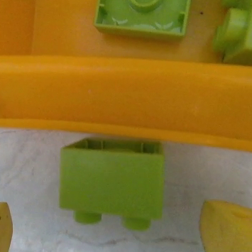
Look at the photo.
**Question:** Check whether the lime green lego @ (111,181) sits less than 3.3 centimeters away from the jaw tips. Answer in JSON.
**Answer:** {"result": true}

